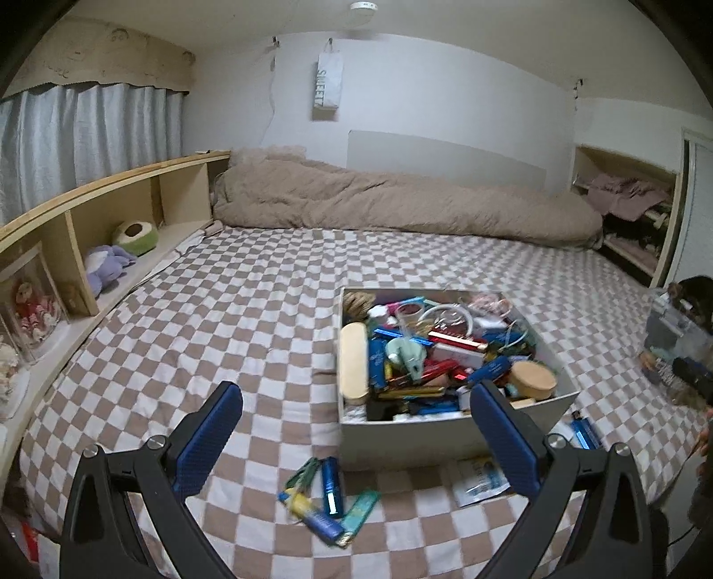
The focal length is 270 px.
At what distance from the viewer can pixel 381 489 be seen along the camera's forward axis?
0.876 feet

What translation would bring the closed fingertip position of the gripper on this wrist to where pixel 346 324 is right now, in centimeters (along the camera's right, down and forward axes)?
(-1.0, -0.6, 26.9)

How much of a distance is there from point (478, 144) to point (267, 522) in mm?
1594

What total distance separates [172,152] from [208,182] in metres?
0.415

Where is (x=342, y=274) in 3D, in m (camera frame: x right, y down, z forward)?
(-0.029, -0.083, 0.719)

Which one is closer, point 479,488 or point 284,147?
point 479,488

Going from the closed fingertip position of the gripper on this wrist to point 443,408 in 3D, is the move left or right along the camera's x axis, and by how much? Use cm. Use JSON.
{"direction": "right", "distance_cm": 9.6}

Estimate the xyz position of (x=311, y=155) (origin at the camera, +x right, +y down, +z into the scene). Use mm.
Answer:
(-205, -723, 1171)

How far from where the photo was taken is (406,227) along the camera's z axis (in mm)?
1044

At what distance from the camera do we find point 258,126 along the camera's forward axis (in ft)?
3.502

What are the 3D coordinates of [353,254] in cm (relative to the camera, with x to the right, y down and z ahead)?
(0.0, -15.7, 83.4)

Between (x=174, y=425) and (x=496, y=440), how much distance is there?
1.237 feet

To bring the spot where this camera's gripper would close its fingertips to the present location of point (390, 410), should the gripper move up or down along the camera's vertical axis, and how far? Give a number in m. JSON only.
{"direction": "down", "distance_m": 0.072}

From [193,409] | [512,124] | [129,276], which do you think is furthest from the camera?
[512,124]

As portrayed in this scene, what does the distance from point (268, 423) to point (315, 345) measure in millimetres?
186

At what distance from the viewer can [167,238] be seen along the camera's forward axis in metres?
0.811

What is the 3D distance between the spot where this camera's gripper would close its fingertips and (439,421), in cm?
15.4

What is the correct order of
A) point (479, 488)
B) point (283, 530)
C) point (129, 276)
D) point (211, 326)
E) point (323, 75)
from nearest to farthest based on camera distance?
1. point (283, 530)
2. point (479, 488)
3. point (211, 326)
4. point (129, 276)
5. point (323, 75)

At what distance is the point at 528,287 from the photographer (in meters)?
0.722

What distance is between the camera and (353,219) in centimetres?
102.8

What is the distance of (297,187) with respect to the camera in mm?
990

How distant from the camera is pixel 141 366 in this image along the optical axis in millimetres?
360

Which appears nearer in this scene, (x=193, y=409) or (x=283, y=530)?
(x=283, y=530)

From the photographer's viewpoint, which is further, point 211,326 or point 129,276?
point 129,276

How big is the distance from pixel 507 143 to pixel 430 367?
146.1cm

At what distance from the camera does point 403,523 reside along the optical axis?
22.3 centimetres

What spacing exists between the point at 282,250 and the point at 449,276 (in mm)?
516
